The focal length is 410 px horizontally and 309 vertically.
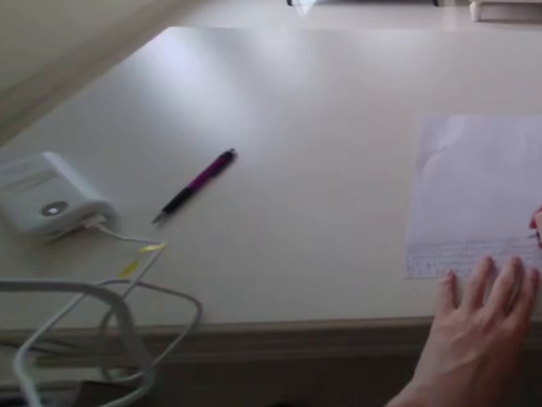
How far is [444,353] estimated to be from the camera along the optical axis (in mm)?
317

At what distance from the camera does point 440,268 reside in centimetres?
40.1

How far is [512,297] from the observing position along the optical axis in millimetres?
330

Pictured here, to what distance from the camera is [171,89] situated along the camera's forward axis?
6.559ft

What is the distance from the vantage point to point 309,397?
0.956m
